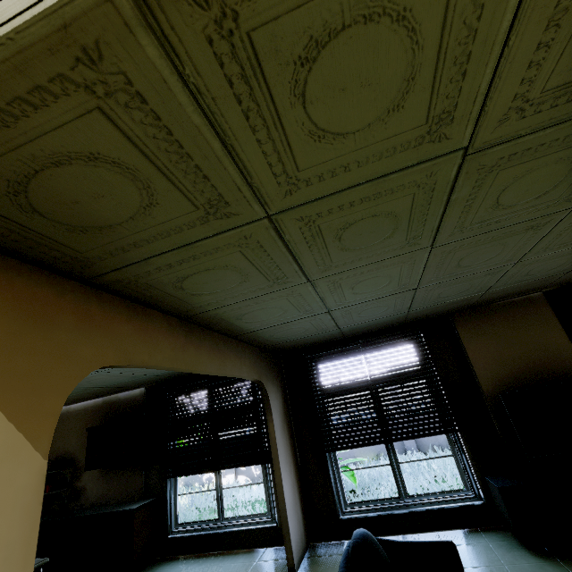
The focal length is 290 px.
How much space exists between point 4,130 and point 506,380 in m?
5.50

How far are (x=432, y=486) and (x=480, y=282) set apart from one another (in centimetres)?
525

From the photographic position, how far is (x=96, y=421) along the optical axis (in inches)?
237

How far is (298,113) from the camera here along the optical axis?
103 cm

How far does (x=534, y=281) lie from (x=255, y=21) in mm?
4549

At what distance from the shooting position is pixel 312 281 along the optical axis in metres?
2.45

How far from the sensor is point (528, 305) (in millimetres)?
4344

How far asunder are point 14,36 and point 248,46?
0.58 meters

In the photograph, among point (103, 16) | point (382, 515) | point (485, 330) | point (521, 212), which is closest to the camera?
point (103, 16)

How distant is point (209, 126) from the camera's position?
1018mm

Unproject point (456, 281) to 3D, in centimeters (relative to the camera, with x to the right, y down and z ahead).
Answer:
(189, -5, 317)

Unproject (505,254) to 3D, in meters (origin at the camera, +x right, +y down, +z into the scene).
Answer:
(2.06, -0.30, 2.69)

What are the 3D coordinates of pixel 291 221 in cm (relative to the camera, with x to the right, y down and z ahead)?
(3, -37, 162)

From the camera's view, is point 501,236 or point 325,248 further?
point 501,236

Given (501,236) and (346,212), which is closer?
(346,212)

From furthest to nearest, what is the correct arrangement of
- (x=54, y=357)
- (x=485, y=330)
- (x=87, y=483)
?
(x=87, y=483), (x=485, y=330), (x=54, y=357)

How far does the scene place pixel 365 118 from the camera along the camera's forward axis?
3.61ft

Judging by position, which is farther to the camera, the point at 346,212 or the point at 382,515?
the point at 382,515

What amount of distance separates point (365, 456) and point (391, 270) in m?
9.52

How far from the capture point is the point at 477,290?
371 centimetres

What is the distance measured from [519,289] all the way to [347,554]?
392 cm

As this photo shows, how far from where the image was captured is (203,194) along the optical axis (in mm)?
1310

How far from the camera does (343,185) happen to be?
1424 mm
